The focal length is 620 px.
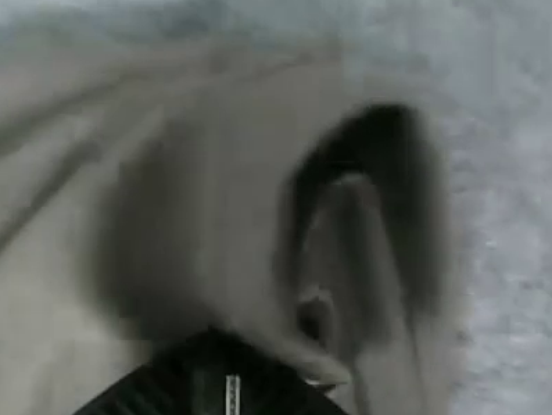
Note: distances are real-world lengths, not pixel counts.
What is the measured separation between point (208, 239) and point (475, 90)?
0.192 feet

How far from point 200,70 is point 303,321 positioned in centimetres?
5.4

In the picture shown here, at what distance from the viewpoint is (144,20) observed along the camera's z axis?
0.389 feet

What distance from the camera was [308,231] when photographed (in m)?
0.125

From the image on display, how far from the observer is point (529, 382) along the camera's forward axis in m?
0.146

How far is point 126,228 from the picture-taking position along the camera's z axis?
0.407 feet

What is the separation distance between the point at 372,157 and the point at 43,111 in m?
0.062

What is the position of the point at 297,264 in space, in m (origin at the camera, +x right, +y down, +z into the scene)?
(0.004, 0.012, 0.126)

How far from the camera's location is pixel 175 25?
0.119 meters

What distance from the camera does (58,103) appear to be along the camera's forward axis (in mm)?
117

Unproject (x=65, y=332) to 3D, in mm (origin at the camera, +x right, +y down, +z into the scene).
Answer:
(-45, 27, 132)

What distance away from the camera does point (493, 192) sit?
129 millimetres

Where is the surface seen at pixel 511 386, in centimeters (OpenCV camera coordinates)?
(5.6, 4.2, 14.7)

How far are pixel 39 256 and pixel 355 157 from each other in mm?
67

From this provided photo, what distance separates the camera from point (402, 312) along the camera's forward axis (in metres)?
0.132

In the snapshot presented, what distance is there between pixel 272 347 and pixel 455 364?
0.149 ft

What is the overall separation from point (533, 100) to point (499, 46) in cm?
1.3

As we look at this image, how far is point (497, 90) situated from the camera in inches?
4.80
